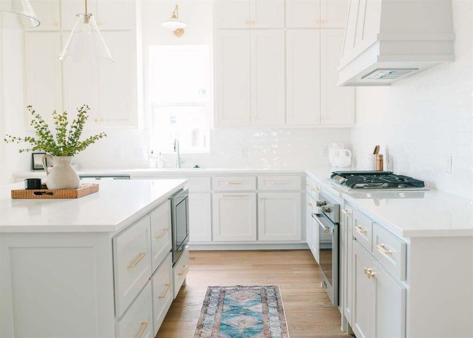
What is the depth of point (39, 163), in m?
4.97
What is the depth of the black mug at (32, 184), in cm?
247.7
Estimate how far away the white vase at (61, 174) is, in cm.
248.0
